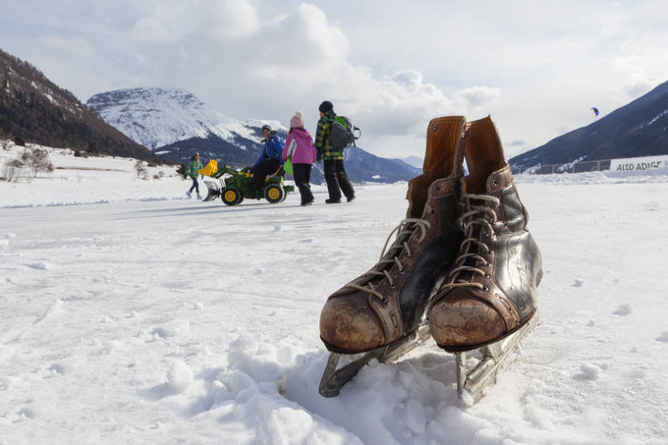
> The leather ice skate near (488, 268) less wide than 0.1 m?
Yes.
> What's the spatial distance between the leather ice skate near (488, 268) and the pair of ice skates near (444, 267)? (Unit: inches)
I get 2.3 in.
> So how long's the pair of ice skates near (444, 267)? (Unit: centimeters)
I'd guess 31.5 cm.
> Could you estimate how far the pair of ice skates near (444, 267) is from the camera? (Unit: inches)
Estimated at 21.3 in.
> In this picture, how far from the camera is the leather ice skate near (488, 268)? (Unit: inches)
I'd say 19.4 in.
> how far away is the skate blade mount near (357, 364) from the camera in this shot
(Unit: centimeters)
About 47.5 cm.
